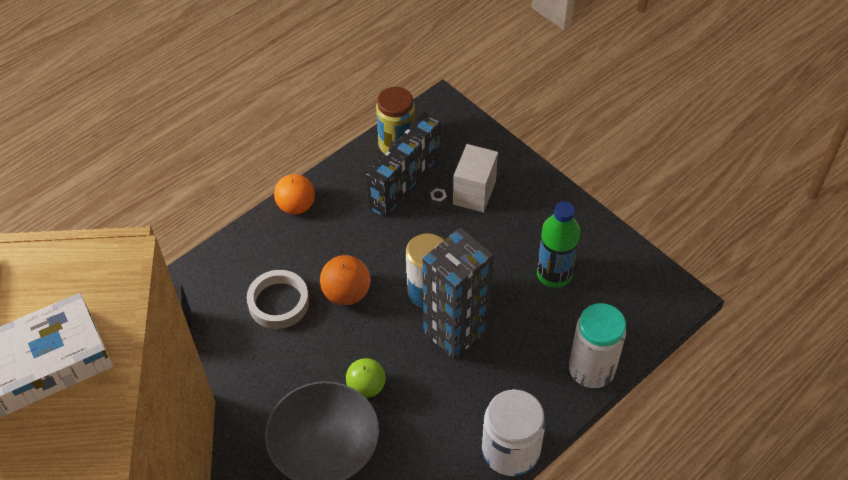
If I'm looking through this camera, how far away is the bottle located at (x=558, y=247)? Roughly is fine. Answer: 1.7 m.
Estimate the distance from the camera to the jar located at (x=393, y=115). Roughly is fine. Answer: 1.9 m.
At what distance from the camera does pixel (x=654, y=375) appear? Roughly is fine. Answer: 2.7 m.
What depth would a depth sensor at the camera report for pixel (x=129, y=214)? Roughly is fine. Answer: 3.0 m.
